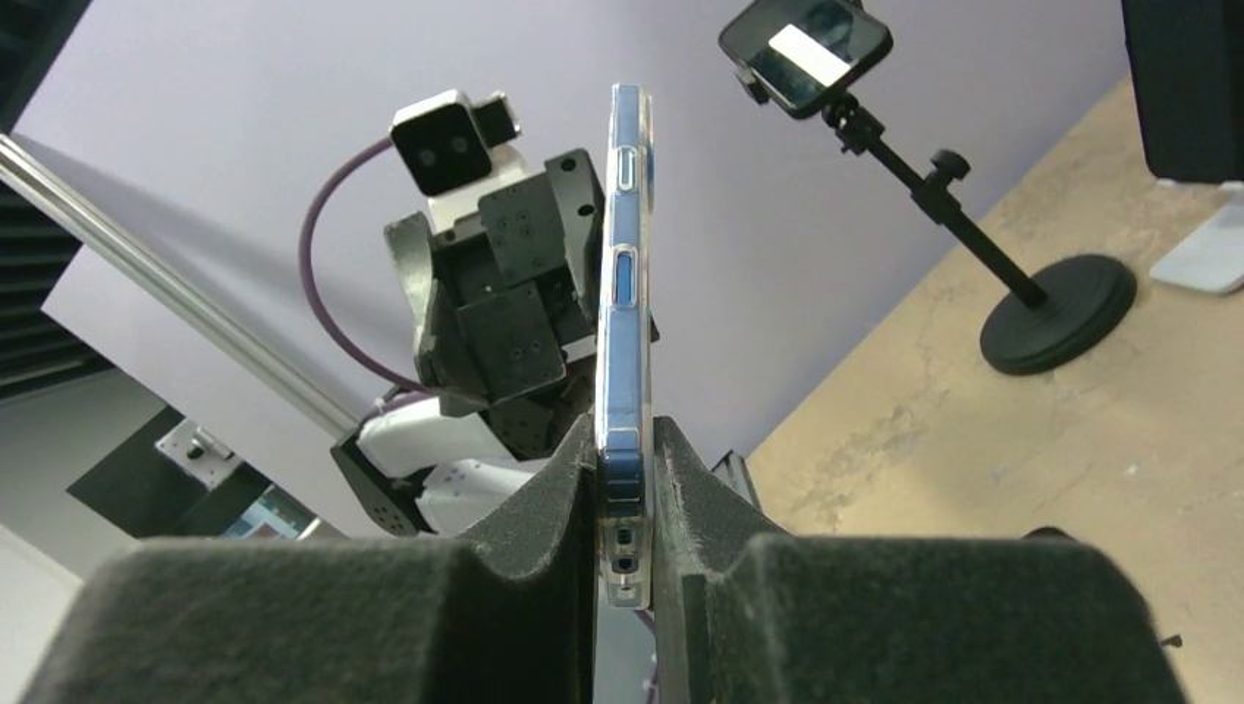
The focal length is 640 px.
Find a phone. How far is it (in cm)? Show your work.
Pixel: (624, 333)
Opposite edges: (598, 346), (649, 346)
Apparent span = 649 - 598 = 51 px
Real span ~ 1.1 cm
Depth = focal length * real span / apparent span = 640 * 1.1 / 51 = 13.8 cm
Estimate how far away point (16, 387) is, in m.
3.40
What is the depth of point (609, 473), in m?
0.12
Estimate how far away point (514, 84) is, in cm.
71.0
